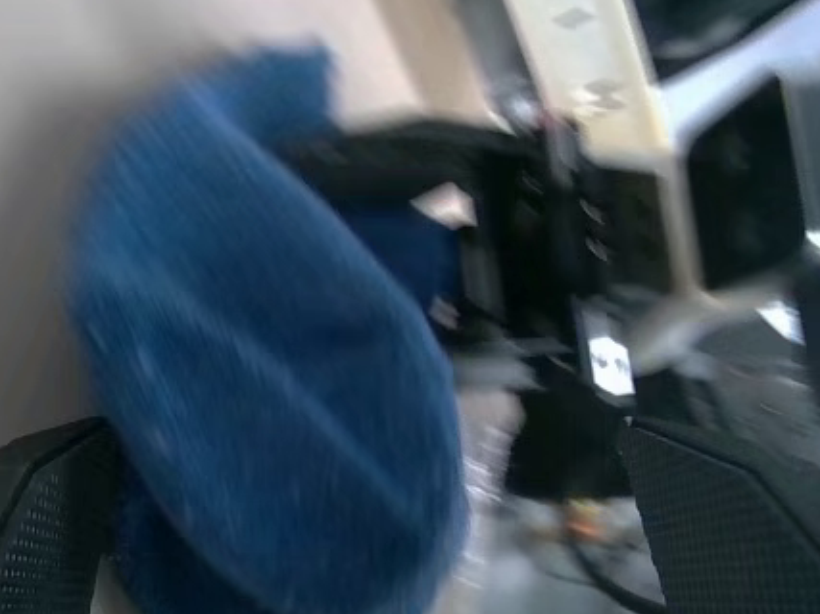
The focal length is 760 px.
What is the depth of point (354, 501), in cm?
9.9
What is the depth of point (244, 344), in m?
0.105
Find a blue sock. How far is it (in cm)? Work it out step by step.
Position in the image: (264, 442)
Edges: (94, 389), (431, 331)
Span in pixels = sqrt((431 - 94)^2 + (389 - 331)^2) = 342 px
True span ≈ 4.9 cm
Depth = focal length * true span / span in pixels = 760 * 4.9 / 342 = 10.9 cm
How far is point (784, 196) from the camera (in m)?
0.145
